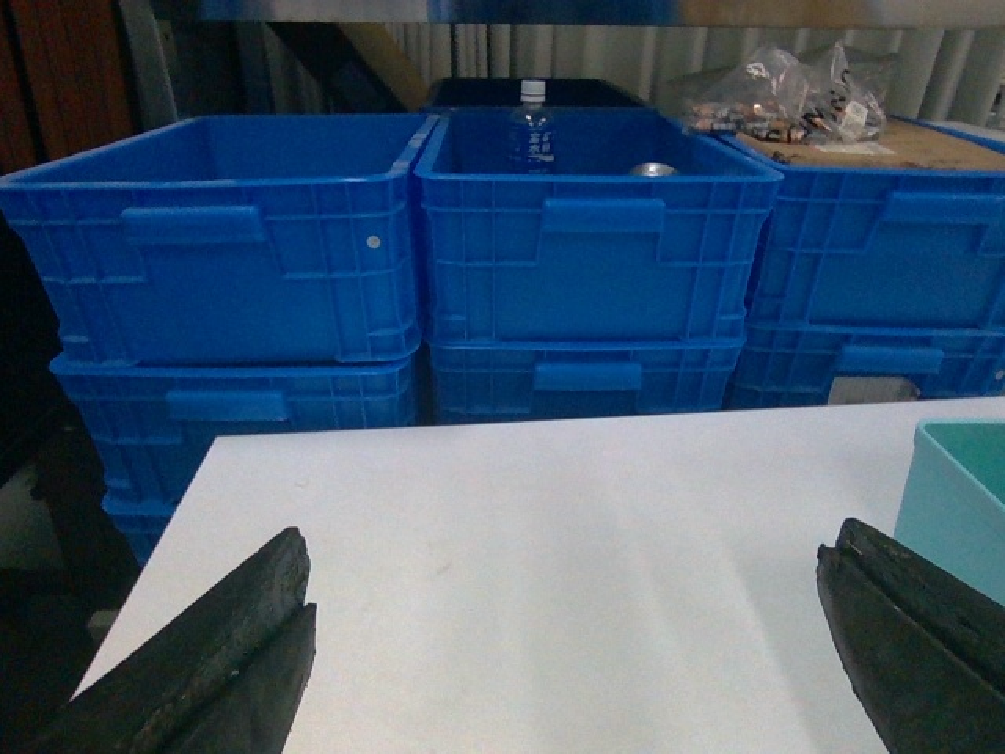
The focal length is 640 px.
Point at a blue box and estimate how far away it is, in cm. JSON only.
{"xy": [591, 252], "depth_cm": 56.0}
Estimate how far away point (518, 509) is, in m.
0.484
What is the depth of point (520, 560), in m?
0.437
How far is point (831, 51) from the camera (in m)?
0.835
